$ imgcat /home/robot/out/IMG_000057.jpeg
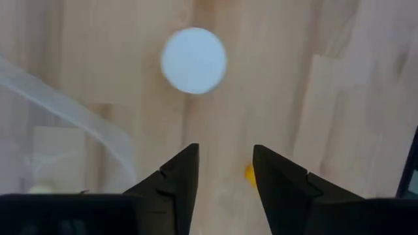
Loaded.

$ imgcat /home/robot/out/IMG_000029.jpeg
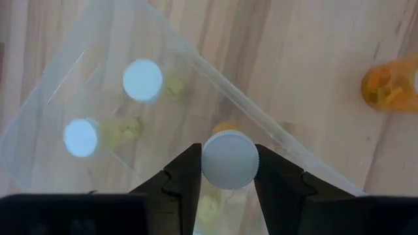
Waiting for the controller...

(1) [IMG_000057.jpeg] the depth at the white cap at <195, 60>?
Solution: about 5.9 inches
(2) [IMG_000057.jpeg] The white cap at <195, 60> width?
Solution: about 1.8 inches
